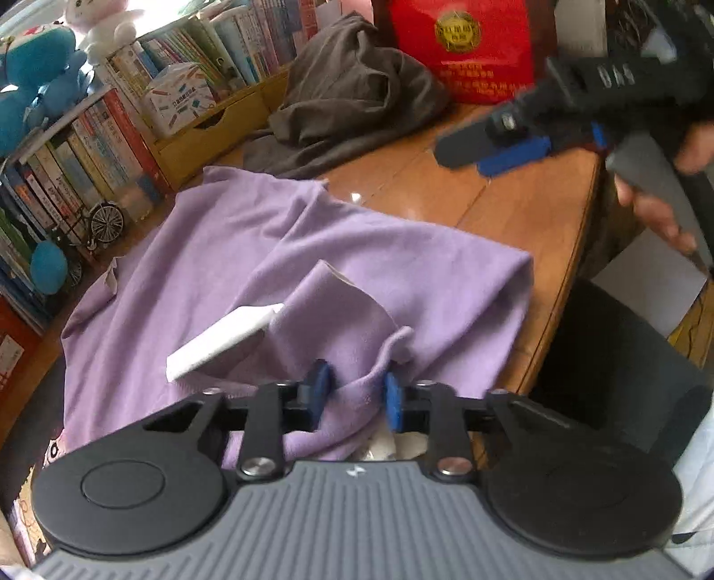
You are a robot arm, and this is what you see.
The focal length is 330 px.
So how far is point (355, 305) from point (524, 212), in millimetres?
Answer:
169 mm
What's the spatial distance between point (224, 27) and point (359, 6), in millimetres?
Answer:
282 mm
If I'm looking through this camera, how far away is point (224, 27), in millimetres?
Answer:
473 mm
